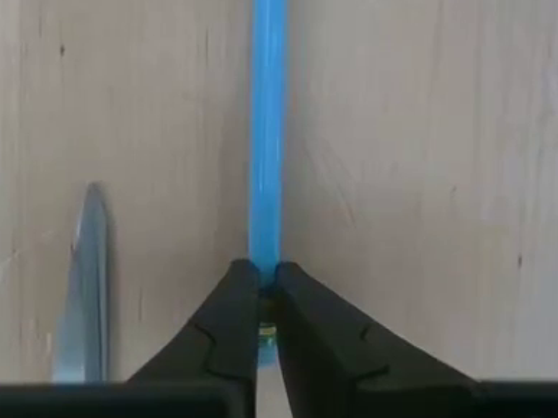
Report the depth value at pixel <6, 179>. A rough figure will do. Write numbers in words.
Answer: ten centimetres
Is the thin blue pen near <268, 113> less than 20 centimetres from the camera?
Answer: yep
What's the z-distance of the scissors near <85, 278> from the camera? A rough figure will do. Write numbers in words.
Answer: ten centimetres
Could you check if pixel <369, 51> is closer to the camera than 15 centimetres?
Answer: yep
